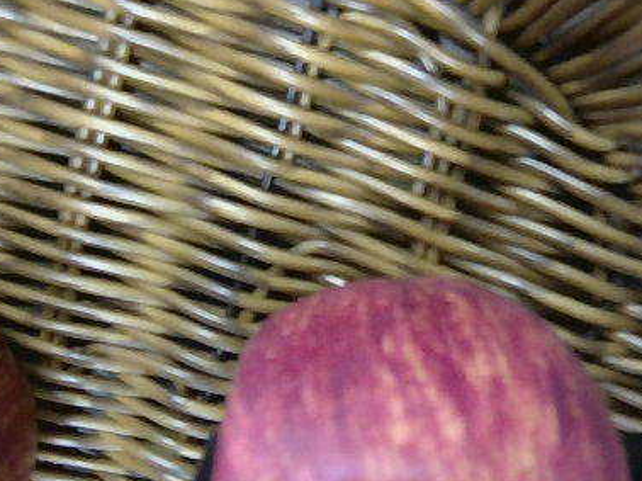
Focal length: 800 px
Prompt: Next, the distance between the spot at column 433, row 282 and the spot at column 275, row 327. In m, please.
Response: 0.026

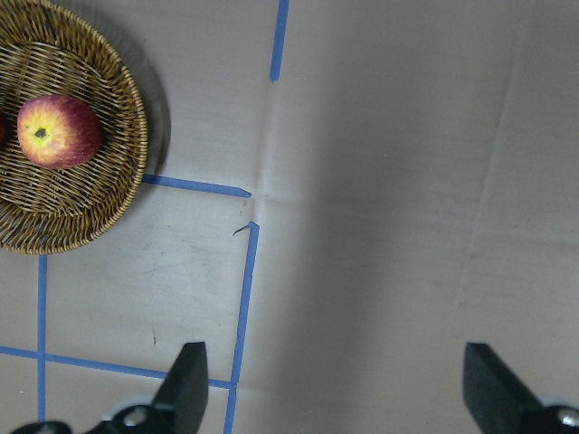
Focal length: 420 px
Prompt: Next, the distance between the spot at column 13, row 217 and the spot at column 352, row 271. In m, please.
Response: 0.377

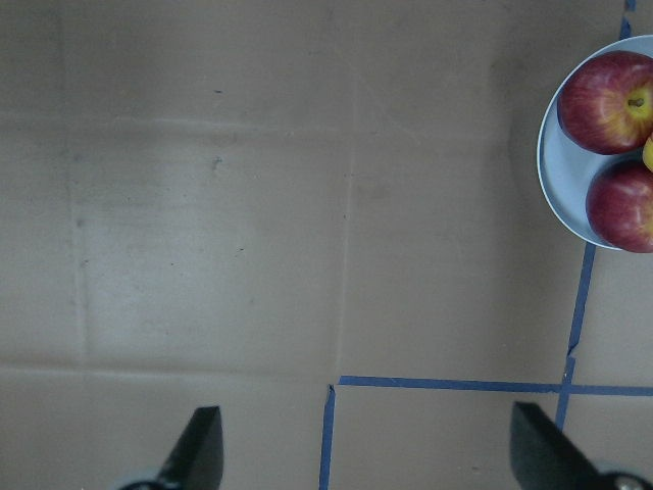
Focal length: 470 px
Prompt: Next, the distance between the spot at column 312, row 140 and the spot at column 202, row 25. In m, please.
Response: 0.133

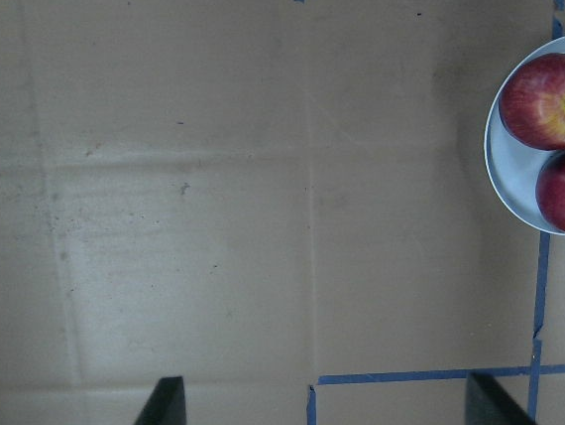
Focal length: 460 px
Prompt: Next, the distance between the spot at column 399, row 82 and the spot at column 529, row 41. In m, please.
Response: 0.124

